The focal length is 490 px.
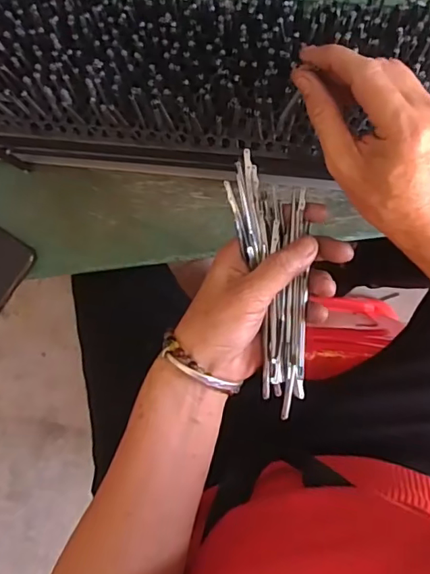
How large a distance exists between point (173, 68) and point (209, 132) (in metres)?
0.055

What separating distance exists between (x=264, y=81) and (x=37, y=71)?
16.7 cm

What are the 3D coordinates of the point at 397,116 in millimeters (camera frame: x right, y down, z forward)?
(95, -89, 237)

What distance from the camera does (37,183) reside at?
0.477m

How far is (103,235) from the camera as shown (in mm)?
475

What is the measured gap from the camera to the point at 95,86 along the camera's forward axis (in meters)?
0.349

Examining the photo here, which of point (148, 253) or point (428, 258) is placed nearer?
point (428, 258)

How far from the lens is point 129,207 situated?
47.3cm

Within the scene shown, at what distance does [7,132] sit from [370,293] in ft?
2.706

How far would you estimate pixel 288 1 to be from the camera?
0.333m

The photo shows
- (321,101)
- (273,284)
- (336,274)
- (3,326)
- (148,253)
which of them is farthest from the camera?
(3,326)

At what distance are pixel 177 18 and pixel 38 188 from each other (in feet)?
0.725

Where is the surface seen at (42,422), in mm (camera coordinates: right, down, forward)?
(-355, 267, 1134)

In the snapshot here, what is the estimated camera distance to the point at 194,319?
33.1 centimetres

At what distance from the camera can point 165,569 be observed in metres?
0.343

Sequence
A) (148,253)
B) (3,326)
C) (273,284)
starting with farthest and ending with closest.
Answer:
(3,326), (148,253), (273,284)

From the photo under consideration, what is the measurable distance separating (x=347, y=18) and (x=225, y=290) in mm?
216

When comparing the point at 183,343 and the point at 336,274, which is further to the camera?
the point at 336,274

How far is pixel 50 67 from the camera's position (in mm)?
347

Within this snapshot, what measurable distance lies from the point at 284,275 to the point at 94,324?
0.328 meters

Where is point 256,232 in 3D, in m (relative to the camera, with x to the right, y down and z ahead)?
(0.030, -0.040, 0.339)

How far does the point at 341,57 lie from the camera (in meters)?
0.245

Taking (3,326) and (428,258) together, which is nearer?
(428,258)
